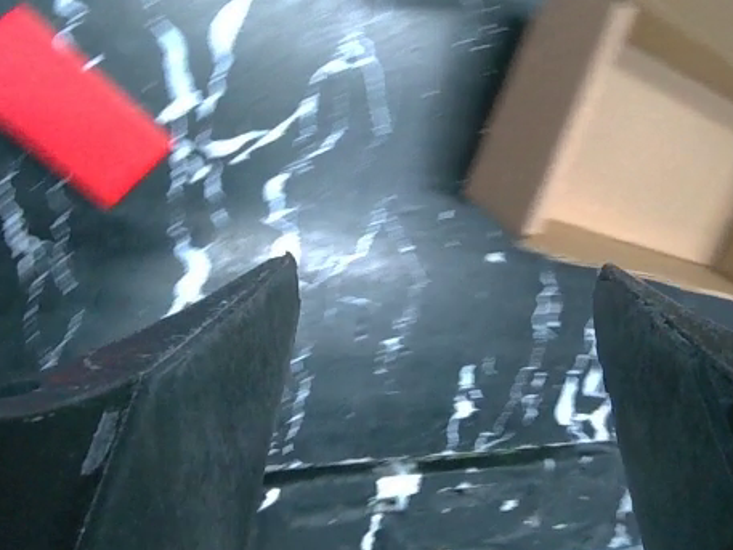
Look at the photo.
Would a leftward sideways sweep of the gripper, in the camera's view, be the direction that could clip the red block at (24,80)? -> yes
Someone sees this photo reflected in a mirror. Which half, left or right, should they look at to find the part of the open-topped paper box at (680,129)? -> left
